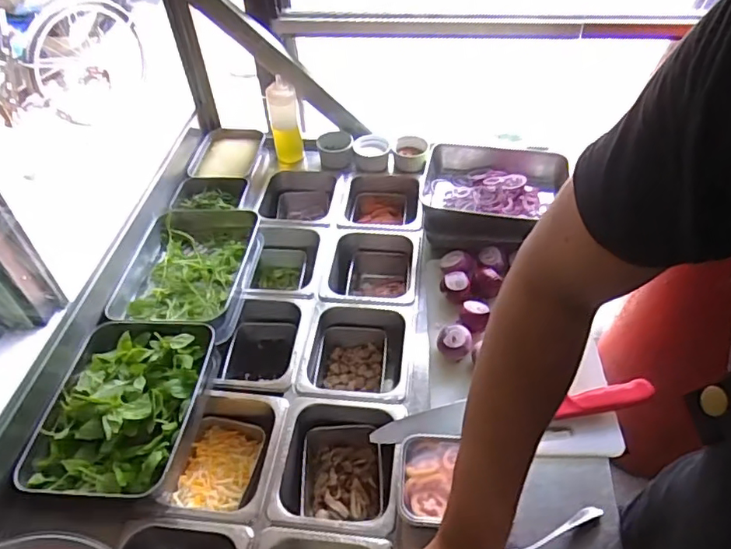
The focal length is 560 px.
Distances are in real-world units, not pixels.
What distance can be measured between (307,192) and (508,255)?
1.587ft

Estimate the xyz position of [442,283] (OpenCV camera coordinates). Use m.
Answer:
(0.120, 0.014, 0.855)

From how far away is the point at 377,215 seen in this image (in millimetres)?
1120

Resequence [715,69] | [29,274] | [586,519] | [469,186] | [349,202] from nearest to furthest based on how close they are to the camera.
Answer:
[715,69] → [586,519] → [469,186] → [349,202] → [29,274]

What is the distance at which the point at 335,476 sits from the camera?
77.6 centimetres

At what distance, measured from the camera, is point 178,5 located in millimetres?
1006

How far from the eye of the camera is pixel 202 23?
46.73 inches

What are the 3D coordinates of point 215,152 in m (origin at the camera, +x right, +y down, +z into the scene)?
(-0.315, -0.257, 1.164)

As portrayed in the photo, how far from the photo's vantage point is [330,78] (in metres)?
1.30

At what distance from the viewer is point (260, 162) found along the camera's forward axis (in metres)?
1.19

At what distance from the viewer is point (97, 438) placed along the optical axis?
72.2 cm

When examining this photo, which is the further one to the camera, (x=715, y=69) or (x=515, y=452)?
(x=515, y=452)

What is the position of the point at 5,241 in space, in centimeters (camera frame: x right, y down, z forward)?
(-103.7, -9.7, 161.3)

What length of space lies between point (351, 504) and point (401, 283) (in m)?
0.42

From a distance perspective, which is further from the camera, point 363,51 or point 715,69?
point 363,51

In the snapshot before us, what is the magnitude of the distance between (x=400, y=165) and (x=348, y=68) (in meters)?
0.29

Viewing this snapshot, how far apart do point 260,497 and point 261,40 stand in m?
0.78

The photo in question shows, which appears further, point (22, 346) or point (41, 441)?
point (22, 346)

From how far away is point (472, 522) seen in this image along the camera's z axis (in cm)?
49.2

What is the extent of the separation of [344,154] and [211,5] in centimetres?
36.1

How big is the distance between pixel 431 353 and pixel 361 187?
0.44 metres

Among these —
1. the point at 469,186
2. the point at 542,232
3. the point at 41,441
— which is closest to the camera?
the point at 542,232

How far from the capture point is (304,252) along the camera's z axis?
1.06 metres
